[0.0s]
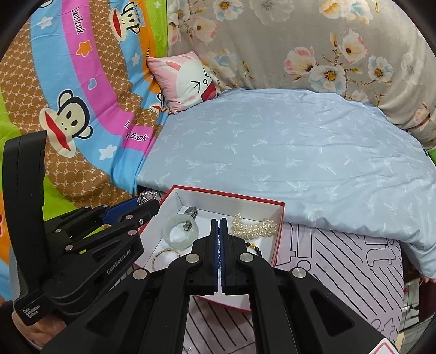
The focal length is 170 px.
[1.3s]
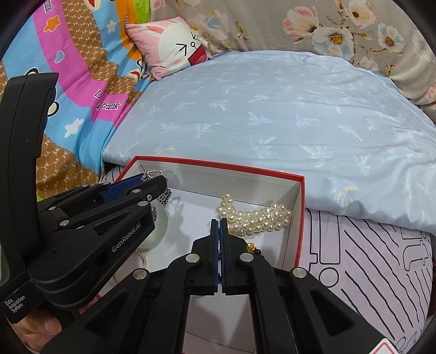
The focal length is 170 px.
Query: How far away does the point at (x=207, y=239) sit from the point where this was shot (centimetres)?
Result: 10 centimetres.
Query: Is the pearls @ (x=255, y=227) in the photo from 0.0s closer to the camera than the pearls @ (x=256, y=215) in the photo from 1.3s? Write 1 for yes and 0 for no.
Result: 0
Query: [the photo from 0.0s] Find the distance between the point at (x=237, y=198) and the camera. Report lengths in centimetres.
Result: 30 centimetres.
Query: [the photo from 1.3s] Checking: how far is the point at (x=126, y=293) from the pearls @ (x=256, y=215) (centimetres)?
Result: 16 centimetres.
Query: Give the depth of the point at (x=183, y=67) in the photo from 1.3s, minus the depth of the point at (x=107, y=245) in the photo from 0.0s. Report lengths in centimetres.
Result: 55 centimetres.
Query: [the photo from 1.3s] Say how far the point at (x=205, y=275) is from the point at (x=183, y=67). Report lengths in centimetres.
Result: 82 centimetres.
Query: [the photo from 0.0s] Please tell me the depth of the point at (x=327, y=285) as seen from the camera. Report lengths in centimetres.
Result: 20 centimetres.
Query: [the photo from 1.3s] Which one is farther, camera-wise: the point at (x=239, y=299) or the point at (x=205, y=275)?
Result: The point at (x=239, y=299).
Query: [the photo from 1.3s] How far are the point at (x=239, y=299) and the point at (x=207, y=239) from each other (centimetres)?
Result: 10 centimetres.
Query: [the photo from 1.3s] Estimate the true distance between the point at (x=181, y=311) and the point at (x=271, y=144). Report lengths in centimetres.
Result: 23 centimetres.
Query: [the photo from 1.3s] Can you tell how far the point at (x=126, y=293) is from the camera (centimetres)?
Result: 5 centimetres.
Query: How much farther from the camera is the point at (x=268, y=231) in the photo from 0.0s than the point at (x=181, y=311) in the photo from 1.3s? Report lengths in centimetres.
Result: 24 centimetres.
